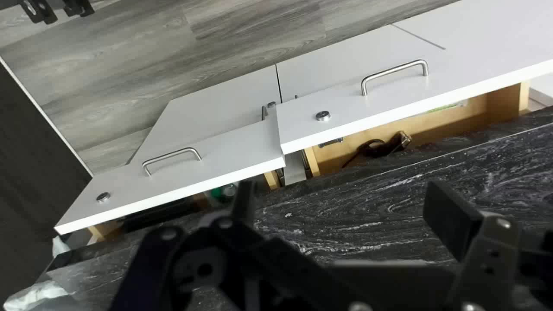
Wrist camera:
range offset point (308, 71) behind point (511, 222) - 79 centimetres
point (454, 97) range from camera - 46 centimetres
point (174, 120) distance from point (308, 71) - 43 centimetres
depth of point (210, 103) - 100 centimetres
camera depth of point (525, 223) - 53 centimetres
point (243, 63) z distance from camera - 120 centimetres
